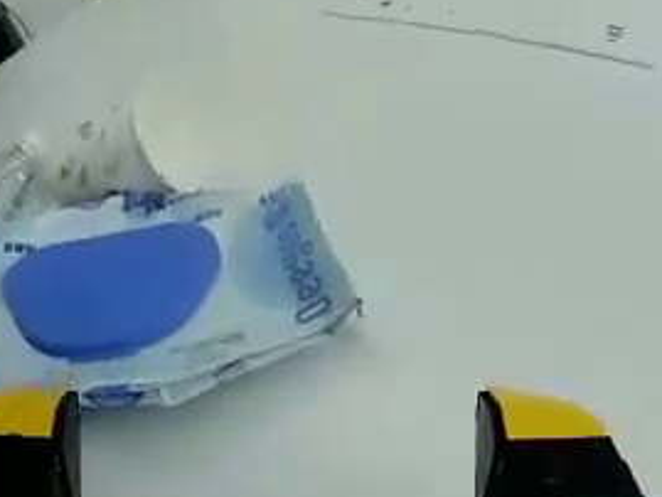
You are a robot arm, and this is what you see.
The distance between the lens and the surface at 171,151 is 27.1 cm.
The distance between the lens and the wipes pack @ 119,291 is 21.6 cm.
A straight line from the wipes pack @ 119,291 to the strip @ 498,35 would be 30.7 cm long.
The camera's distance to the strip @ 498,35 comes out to 34.5 cm.
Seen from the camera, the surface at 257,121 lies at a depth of 34.0 cm.
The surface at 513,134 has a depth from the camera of 27.6 cm.
